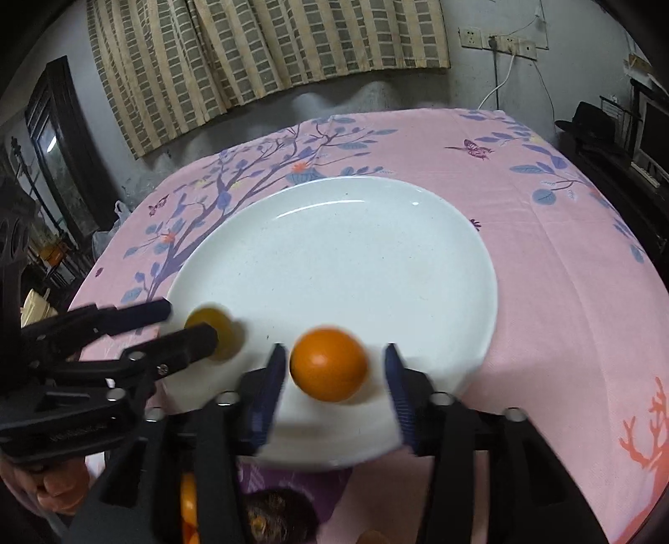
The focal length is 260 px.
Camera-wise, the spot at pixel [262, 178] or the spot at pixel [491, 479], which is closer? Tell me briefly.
The spot at pixel [491, 479], by the look of it.
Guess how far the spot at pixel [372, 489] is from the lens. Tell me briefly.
About 106 millimetres.
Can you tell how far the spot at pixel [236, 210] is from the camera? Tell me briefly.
Depth: 328 millimetres.
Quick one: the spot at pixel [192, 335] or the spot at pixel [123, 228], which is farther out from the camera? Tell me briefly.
Looks like the spot at pixel [123, 228].
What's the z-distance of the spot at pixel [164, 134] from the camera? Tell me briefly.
The spot at pixel [164, 134] sits about 803 millimetres away.
